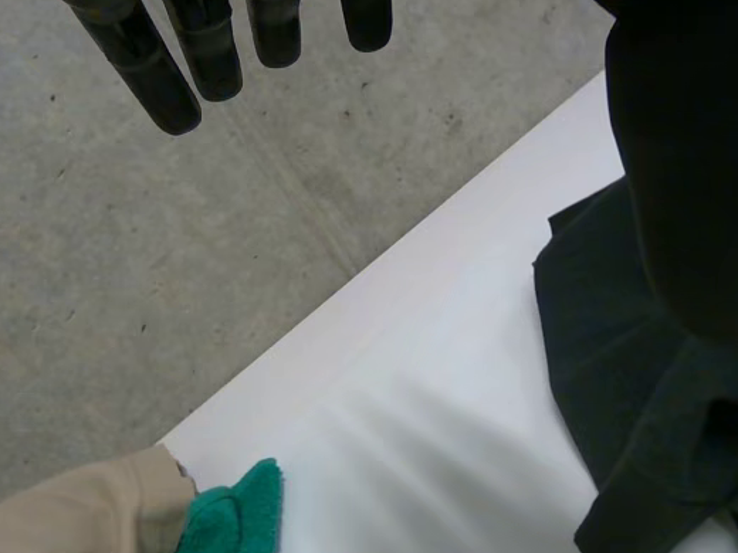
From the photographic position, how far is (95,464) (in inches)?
15.10

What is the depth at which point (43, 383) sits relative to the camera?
531 millimetres

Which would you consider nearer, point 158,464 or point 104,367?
point 158,464

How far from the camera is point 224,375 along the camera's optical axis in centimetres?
60.0

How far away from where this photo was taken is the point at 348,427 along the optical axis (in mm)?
377

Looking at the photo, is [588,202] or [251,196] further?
[251,196]

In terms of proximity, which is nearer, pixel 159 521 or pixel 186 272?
pixel 159 521

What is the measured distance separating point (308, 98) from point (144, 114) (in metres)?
0.17

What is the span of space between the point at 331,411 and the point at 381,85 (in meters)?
0.39

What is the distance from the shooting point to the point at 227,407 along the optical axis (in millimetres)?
538

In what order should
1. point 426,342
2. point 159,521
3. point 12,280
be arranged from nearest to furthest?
point 159,521 → point 426,342 → point 12,280

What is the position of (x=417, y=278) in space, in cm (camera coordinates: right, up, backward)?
(4.6, -0.2, -52.5)

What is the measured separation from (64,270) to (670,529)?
0.53m

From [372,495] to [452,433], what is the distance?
55mm

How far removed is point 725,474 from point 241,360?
504 millimetres

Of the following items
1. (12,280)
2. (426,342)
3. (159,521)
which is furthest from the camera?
(12,280)

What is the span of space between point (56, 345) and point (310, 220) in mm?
277

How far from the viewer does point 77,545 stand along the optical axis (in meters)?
0.29

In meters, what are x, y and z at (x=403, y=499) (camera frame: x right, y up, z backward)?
(0.018, -0.116, -0.290)

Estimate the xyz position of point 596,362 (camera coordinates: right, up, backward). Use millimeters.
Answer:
(107, -40, -259)

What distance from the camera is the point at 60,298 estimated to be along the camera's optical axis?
1.735 feet

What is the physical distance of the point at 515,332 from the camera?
0.36 metres

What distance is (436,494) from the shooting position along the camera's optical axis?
0.28m
